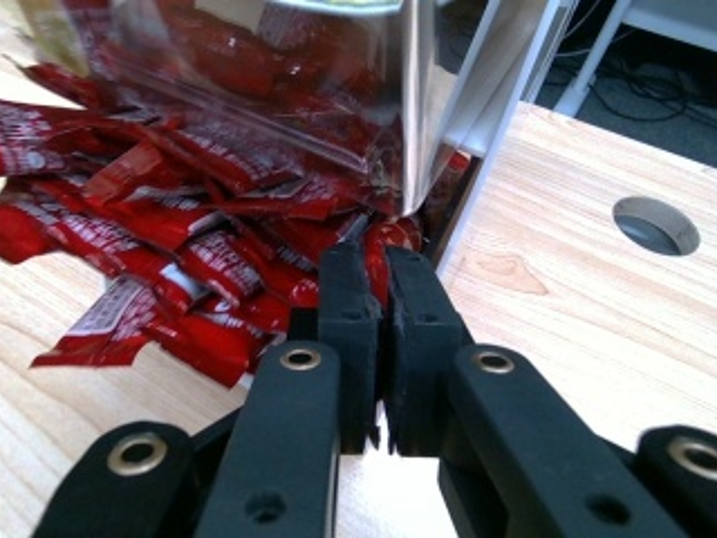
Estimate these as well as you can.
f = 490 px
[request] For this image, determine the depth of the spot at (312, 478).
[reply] About 5 cm.
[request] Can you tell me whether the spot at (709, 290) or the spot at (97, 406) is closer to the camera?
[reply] The nearer one is the spot at (97, 406).
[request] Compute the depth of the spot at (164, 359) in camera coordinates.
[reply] About 21 cm from the camera.
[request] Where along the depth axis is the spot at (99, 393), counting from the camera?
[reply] 20 cm.
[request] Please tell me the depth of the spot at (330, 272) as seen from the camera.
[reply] Close to 9 cm.
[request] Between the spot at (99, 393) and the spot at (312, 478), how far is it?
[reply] About 18 cm, straight-line.
